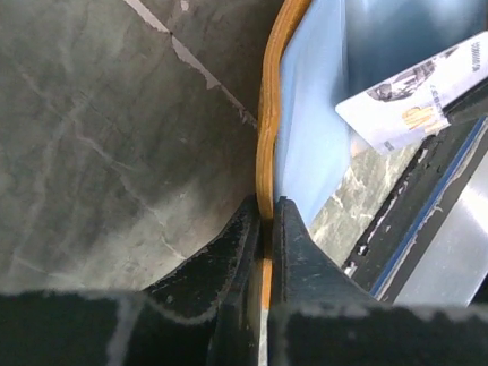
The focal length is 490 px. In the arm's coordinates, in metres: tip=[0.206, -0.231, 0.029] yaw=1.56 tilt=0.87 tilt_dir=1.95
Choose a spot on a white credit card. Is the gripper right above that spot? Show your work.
White credit card: at (413, 92)
Spot straight below the gripper: (220, 174)
Offset right in the image ≈ 0.066 m
Offset up in the image ≈ 0.017 m
Image right, in the arm's axes = (cos(yaw), sin(yaw)) = (cos(1.56), sin(1.56)) = (0.011, 1.000)
Image up, in the arm's axes = (-sin(yaw), cos(yaw)) = (-1.000, 0.011)
Move = offset right · image right + offset up · image up = 0.066 · (0.011, 1.000) + 0.017 · (-1.000, 0.011) = (-0.016, 0.066) m
Target = tip + move = (0.206, -0.231) + (-0.016, 0.066) = (0.190, -0.165) m
Length of the move = √((-0.016)² + 0.066²) = 0.068 m
Lined up (within 0.02 m)? 0.068 ≥ 0.02, so no
